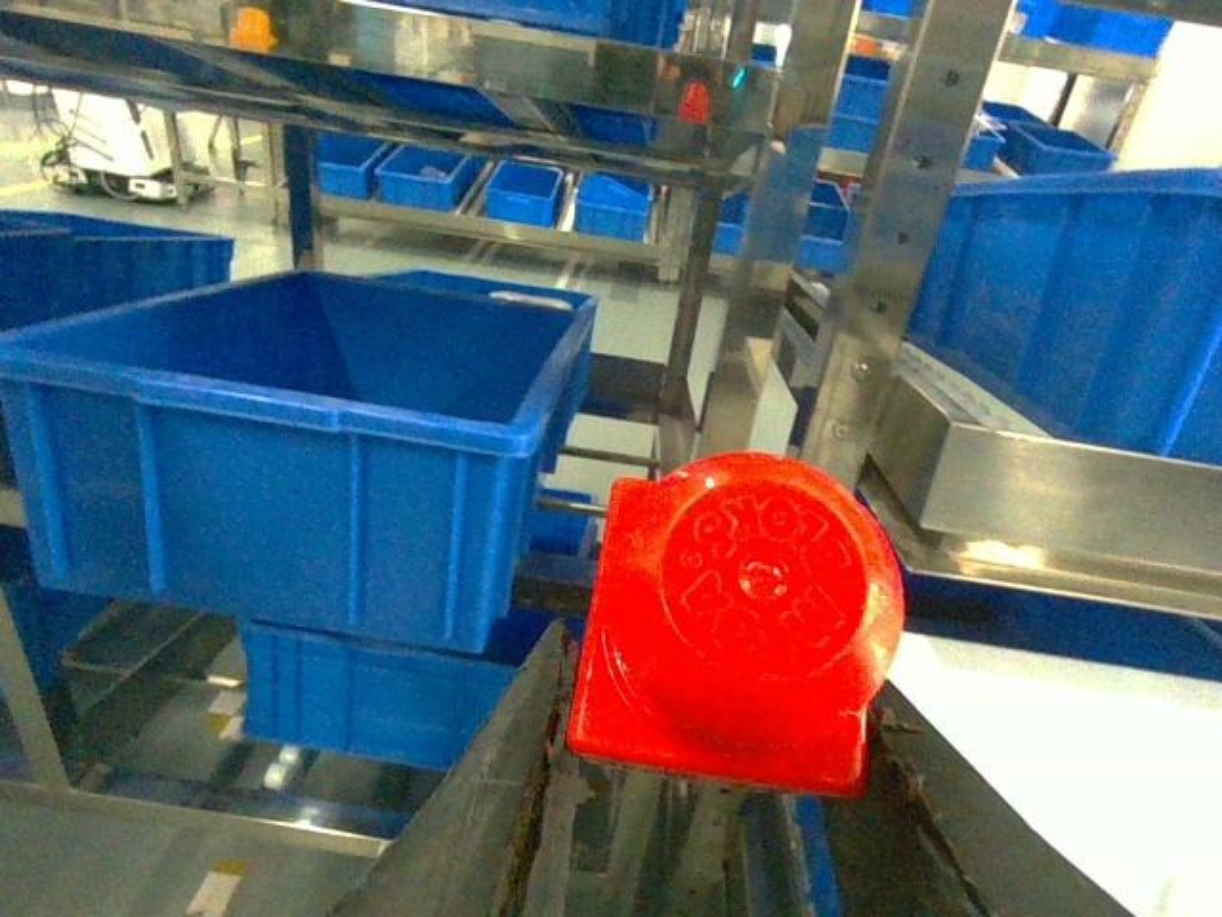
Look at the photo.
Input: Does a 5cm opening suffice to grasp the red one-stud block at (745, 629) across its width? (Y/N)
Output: Y.
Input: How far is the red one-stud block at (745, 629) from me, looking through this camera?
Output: 2.8in.
